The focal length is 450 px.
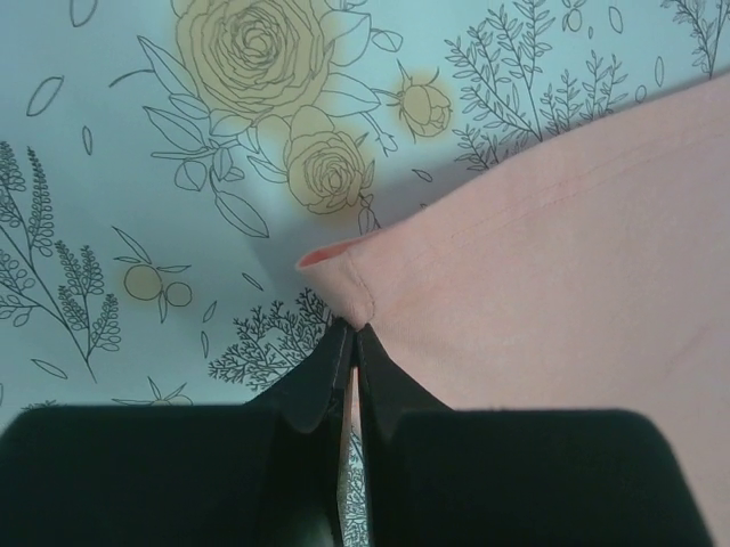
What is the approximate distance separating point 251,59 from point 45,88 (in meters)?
0.053

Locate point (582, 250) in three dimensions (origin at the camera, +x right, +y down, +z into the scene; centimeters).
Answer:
(9.4, -1.1, 18.5)

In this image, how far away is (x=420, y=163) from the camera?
0.508 feet

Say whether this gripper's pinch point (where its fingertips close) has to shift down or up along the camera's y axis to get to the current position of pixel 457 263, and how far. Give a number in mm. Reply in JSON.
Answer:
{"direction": "up", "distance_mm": 23}

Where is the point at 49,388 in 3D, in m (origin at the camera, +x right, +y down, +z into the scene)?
(-0.095, 0.034, 0.137)

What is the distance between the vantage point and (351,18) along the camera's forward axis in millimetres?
132

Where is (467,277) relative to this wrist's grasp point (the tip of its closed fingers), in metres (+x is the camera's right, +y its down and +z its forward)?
(0.044, -0.018, 0.021)

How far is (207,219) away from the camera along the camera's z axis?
13.7 cm

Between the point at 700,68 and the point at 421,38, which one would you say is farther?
the point at 700,68

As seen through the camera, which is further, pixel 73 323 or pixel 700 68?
pixel 700 68

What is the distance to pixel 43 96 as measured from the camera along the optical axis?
0.114m

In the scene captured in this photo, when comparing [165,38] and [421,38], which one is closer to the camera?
[165,38]

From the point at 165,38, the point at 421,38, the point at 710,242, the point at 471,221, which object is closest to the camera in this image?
the point at 165,38

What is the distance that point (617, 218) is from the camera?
18.7 cm

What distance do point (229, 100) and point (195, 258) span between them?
0.159ft

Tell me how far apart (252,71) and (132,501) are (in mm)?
125

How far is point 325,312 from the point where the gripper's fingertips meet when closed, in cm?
1.6

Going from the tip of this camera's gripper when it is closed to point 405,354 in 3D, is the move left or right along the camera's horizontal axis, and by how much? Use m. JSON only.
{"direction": "right", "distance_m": 0.020}

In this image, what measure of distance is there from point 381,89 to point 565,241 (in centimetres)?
9.7

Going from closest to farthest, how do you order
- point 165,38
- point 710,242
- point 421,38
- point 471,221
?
point 165,38, point 421,38, point 471,221, point 710,242

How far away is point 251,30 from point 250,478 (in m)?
0.127

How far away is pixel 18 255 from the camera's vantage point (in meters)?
0.123

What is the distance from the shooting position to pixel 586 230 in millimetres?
184

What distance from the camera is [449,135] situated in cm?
15.5

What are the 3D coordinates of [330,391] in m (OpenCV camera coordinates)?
(-0.005, 0.022, 0.086)

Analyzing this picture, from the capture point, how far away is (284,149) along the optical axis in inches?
5.44

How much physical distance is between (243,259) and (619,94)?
157 millimetres
